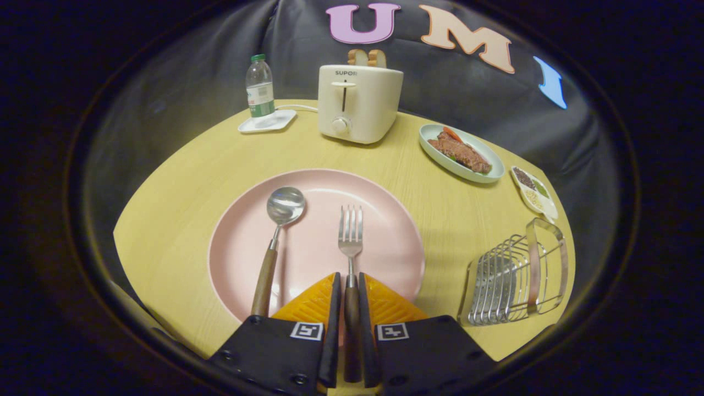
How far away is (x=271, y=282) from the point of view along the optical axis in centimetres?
12.0

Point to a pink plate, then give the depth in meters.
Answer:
(379, 192), 0.202 meters

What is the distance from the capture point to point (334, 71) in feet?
0.68

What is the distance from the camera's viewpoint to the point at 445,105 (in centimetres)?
48.0

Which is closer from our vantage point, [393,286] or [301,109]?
[393,286]

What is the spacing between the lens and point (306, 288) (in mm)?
145

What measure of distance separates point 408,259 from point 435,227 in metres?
0.08

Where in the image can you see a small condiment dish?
(534, 193)

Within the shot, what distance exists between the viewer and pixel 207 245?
0.16m

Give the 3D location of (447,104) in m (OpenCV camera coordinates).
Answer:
(0.319, -0.402, 0.469)

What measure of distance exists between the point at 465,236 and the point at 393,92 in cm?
31.0

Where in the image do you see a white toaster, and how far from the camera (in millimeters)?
(357, 104), 245 millimeters

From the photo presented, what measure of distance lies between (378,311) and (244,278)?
0.13 meters

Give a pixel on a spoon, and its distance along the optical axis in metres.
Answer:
(275, 242), 0.153 metres

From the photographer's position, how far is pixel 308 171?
0.21 metres

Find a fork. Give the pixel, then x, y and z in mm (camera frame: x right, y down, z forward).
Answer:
(350, 242), at (-6, 43, 177)

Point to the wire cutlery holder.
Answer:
(514, 275)

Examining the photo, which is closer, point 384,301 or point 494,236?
point 384,301

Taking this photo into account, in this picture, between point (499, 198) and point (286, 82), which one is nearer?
point (499, 198)

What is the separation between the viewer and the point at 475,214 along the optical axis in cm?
22.7

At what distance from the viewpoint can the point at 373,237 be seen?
183 millimetres

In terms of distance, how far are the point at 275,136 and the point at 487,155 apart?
0.48m

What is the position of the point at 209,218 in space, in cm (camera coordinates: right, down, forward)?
(-20.4, 2.1, 18.7)
